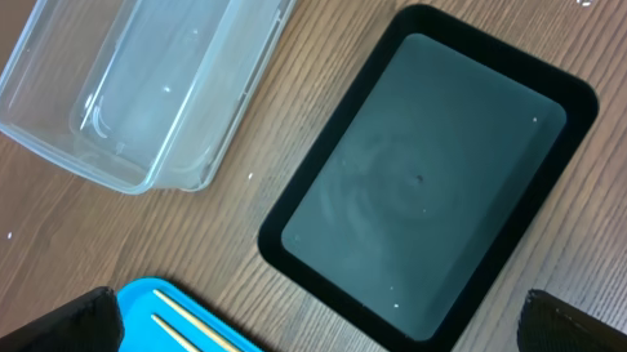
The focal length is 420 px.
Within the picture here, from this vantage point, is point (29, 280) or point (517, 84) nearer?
point (517, 84)

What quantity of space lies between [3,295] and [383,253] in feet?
1.398

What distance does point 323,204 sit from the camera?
1.325 feet

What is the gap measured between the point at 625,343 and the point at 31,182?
0.558m

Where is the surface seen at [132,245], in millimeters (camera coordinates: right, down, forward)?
(-191, 73, 446)

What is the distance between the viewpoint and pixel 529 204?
362 mm

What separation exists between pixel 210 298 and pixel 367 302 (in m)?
0.155

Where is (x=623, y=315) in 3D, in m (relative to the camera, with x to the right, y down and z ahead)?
(0.255, 0.114, 0.343)

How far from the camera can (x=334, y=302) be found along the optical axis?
0.393m

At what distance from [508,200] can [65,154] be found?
0.392m

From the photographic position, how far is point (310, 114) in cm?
41.8

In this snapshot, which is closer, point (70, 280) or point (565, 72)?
point (565, 72)

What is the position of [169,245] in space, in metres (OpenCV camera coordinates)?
(-0.149, 0.072, 0.436)

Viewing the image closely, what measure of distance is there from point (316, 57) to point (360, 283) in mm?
226

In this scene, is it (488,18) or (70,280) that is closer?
(488,18)

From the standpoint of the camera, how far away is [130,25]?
0.468 meters

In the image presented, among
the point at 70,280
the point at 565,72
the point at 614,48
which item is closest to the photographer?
the point at 565,72

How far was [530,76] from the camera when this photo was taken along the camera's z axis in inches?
14.13

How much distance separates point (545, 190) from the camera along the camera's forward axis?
1.178ft

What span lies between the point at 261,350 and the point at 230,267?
0.273 feet

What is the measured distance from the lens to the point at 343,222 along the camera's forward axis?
15.67 inches

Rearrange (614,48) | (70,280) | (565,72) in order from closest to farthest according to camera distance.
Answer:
(565,72)
(614,48)
(70,280)

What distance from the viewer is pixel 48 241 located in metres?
0.469
